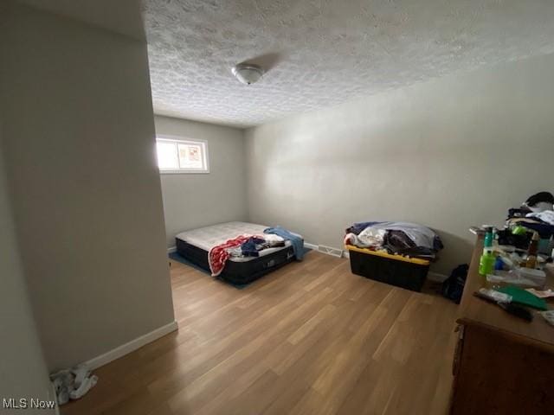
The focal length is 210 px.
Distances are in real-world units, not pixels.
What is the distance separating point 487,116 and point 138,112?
10.7 ft

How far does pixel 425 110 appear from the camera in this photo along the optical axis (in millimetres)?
2475

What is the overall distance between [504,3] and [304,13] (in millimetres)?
1201

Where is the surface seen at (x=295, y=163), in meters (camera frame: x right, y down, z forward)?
(0.34, -0.80, 3.82)

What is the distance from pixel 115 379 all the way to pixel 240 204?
141 inches

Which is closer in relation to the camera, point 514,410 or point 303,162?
point 514,410

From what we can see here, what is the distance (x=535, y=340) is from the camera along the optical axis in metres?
0.73

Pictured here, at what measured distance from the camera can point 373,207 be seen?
301 cm

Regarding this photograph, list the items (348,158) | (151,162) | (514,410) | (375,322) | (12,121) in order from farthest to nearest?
(348,158) > (375,322) > (151,162) > (12,121) > (514,410)

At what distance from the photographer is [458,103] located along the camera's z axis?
2275 millimetres

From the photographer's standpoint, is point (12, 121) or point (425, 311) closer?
point (12, 121)

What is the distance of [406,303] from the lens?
7.14 ft

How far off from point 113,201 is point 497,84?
3.60 metres

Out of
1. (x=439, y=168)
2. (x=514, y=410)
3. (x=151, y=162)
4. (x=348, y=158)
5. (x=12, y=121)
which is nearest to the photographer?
(x=514, y=410)

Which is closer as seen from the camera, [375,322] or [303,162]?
[375,322]

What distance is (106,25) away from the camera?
1.35 metres

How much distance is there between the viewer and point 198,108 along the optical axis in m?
3.12

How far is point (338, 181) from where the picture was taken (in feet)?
10.9

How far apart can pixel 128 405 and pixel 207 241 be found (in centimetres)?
213

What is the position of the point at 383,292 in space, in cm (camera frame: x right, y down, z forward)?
(123, 98, 239)

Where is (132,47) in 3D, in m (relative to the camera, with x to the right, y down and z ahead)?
(-1.03, -1.14, 1.49)

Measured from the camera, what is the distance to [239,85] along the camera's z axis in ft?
7.76

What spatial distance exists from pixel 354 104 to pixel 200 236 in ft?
10.4
